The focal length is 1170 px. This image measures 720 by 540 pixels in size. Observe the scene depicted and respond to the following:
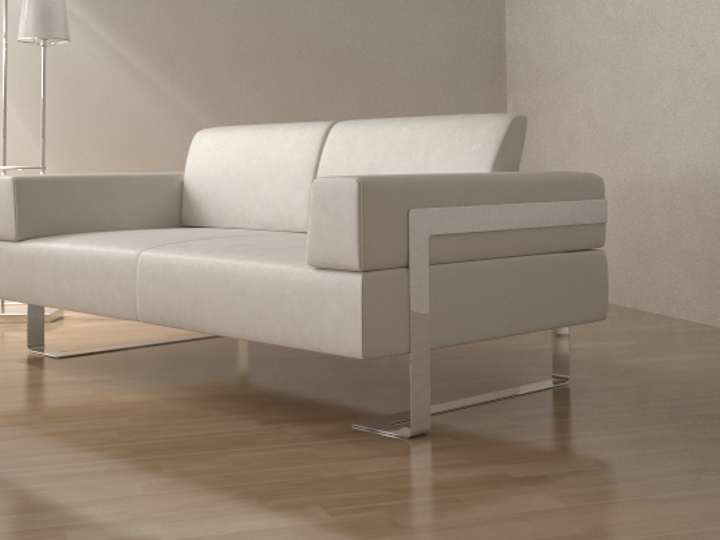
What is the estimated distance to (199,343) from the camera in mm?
4082

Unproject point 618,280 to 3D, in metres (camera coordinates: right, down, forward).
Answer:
(1.08, 0.04, 4.96)

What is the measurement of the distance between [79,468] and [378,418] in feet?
2.37

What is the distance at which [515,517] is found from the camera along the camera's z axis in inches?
82.2

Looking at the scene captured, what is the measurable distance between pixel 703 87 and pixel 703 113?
9cm

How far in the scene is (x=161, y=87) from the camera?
5381 mm

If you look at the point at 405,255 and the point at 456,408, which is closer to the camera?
the point at 405,255

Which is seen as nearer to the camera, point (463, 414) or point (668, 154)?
point (463, 414)

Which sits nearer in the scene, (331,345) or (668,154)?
(331,345)

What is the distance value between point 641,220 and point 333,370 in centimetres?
180

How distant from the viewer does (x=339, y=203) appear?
2.57 meters

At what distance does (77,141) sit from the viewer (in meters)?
5.29

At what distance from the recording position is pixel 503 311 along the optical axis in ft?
9.37

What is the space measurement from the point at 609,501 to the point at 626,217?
284 cm

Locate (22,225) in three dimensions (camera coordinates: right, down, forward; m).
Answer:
(-1.05, -0.14, 3.70)

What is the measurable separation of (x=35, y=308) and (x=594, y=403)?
193 cm

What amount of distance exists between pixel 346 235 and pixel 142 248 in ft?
2.84

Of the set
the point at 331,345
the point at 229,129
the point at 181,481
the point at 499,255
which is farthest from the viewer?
the point at 229,129

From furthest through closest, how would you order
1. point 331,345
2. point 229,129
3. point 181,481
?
1. point 229,129
2. point 331,345
3. point 181,481

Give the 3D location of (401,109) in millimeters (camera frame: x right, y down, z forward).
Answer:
(205, -791, 5743)

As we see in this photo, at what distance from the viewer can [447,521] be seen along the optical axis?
2072 mm

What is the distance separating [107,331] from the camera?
4.40 m

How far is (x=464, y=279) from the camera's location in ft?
9.05
